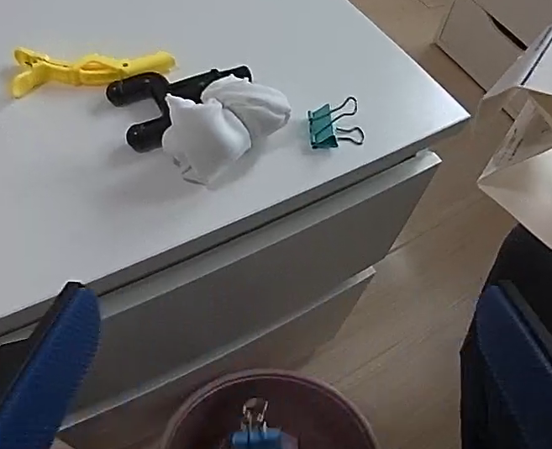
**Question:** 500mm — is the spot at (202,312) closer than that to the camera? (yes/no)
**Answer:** yes

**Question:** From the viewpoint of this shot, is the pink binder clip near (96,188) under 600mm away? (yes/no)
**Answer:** I don't see the pink binder clip anywhere in the frame.

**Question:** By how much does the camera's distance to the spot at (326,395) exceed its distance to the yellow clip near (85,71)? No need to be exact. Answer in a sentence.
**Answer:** The difference in camera distance, the spot at (326,395) minus the yellow clip near (85,71), is 204mm.

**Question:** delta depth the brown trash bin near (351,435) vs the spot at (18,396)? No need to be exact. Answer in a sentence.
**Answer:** Along the viewing axis, the brown trash bin near (351,435) lies beyond the spot at (18,396) by 414mm.

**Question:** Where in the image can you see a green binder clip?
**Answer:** (330,123)

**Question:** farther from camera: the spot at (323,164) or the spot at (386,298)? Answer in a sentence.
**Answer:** Of the spot at (323,164) and the spot at (386,298), the more remote from the camera is the spot at (386,298).

